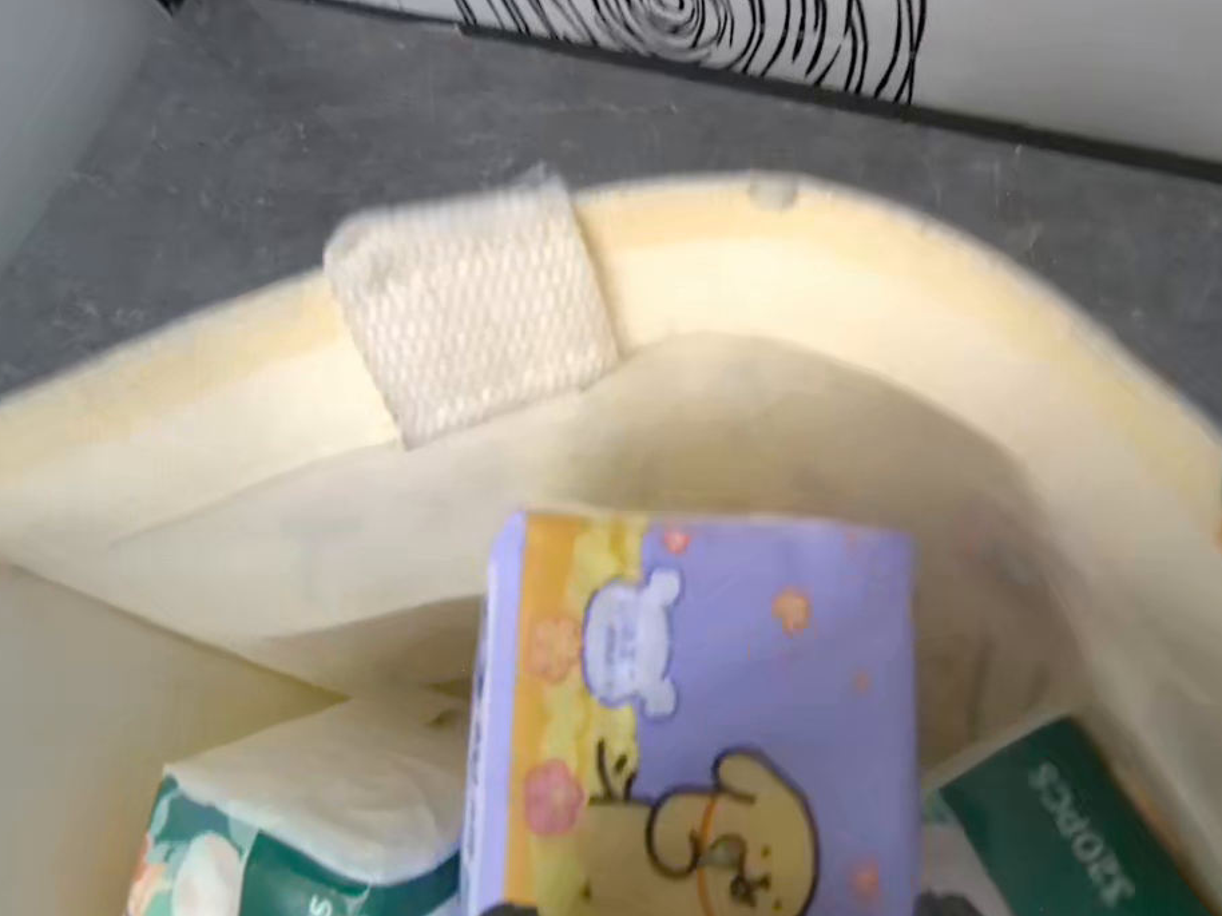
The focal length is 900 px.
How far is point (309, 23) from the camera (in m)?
0.599
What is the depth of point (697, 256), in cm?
13.8
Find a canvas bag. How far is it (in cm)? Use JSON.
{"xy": [32, 599], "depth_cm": 15.7}
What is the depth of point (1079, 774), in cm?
15.3
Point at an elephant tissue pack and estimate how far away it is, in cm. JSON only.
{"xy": [691, 794], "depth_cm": 10.8}
